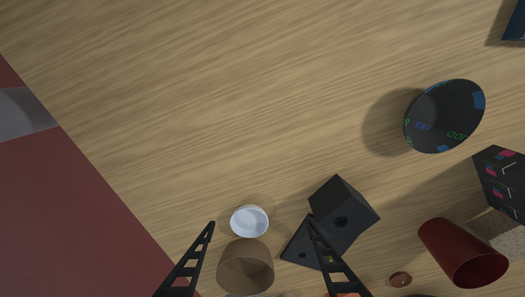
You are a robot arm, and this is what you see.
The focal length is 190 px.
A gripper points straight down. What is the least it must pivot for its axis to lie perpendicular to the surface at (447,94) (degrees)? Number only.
47
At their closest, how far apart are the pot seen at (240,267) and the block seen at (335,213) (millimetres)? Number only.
138
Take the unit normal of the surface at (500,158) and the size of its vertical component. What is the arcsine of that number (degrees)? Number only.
0
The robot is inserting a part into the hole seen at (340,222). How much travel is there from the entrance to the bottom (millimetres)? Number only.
11
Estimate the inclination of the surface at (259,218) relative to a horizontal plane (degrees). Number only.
0
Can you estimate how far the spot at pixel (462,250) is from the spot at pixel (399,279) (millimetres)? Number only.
210
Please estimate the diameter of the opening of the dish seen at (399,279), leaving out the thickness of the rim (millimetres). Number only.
48
